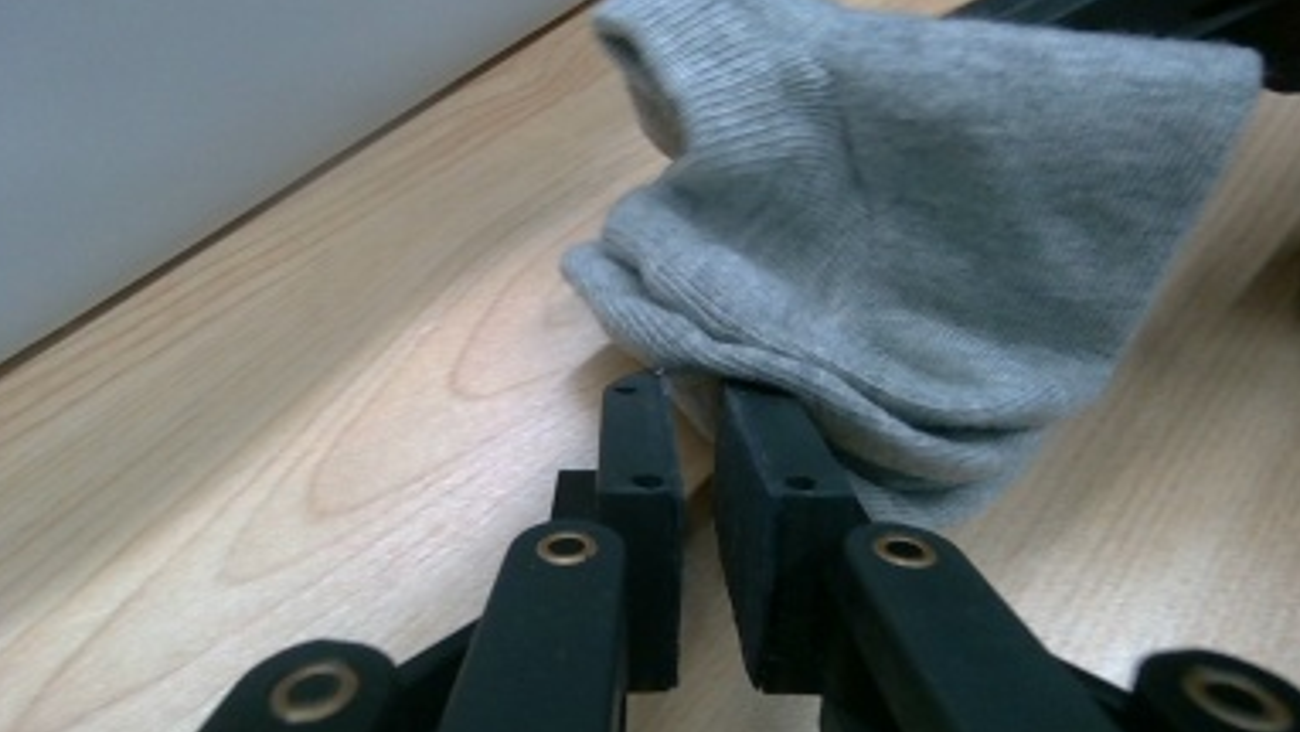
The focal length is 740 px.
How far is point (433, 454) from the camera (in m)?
0.121
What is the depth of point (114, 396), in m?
0.126
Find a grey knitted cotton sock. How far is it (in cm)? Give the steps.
Position in the image: (893, 246)
Edge pixels: (609, 219), (1148, 296)
Size in the image = sqrt((1148 - 609)^2 + (296 - 219)^2) = 544 px
Real size ≈ 6.4 cm
Depth = focal length * real size / size in the image = 740 * 6.4 / 544 = 8.7 cm
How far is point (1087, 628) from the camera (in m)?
0.107
